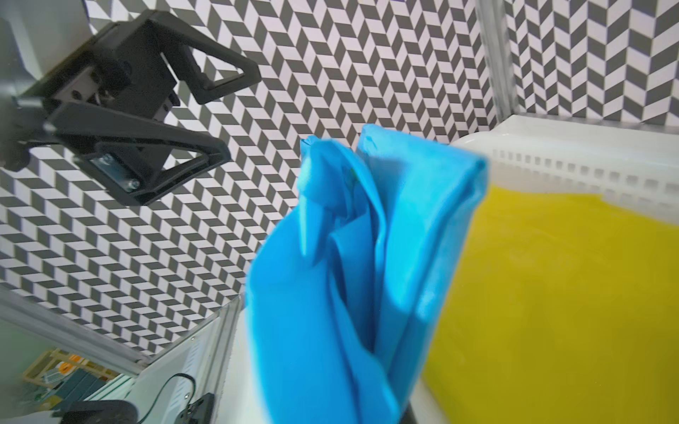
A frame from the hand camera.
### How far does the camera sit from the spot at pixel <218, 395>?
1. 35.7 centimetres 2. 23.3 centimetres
1.

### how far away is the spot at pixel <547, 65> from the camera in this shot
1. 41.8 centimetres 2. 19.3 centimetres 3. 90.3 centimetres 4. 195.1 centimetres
1.

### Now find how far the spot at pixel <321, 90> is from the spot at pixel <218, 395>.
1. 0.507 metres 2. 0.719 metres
1.

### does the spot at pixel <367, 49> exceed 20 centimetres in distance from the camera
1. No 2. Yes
2.

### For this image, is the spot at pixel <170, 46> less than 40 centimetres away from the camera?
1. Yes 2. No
1.

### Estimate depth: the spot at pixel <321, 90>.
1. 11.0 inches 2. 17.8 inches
2.

